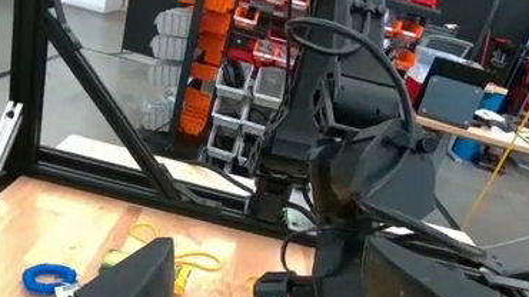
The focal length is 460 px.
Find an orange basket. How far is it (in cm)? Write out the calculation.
Position in the image: (196, 109)
Edge pixels: (191, 135), (200, 90)
Apparent size = sqrt((200 - 191)^2 + (135 - 90)^2) = 46 px
Real size: about 25.6 cm
Distance from the camera = focal length * real size / apparent size = 460 * 25.6 / 46 = 256.0 cm
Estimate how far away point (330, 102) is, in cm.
40.3
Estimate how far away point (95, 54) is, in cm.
404.2
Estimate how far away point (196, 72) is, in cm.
261.5
